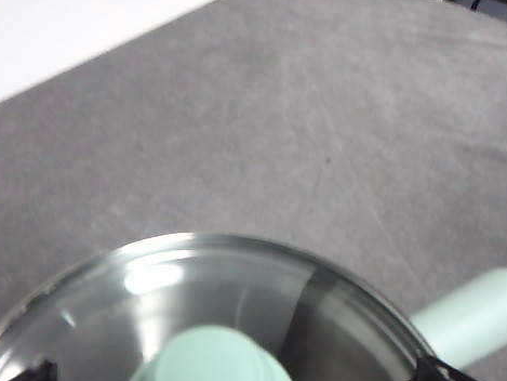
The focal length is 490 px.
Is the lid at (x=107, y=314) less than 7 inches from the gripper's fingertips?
yes

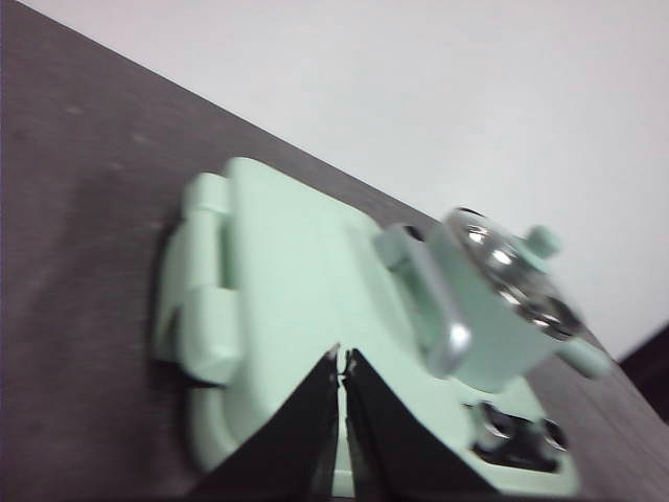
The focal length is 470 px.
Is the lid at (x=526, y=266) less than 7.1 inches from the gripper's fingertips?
no

